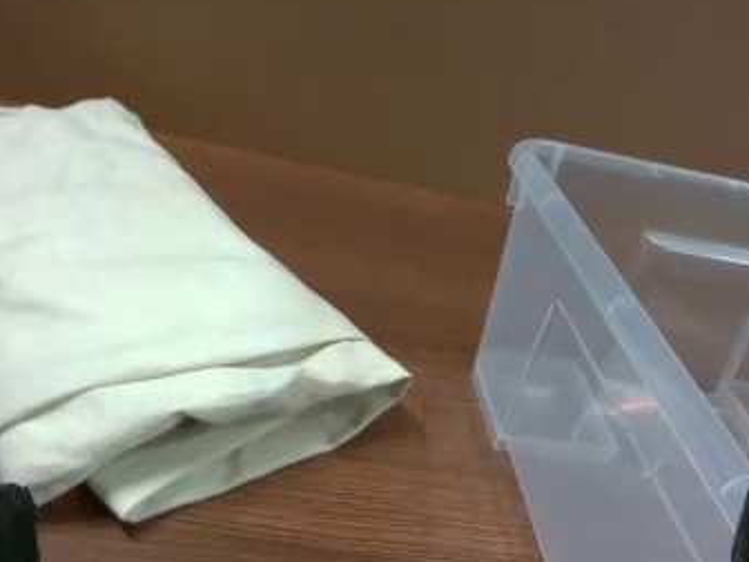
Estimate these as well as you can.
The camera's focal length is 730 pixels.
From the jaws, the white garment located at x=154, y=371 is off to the left as seen in the photo.
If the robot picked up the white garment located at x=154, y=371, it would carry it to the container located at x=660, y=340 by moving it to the right in the frame.
